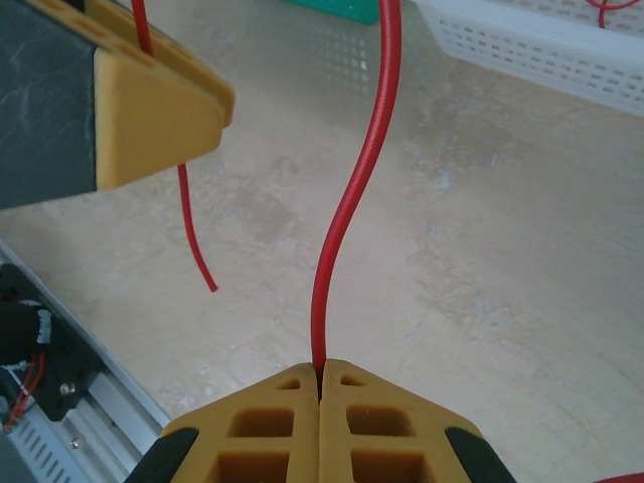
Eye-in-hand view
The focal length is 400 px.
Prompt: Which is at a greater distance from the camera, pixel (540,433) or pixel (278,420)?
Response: pixel (540,433)

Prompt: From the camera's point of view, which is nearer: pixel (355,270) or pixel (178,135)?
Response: pixel (178,135)

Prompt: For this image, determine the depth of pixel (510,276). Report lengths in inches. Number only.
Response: 11.7

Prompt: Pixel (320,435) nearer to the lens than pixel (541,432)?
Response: yes

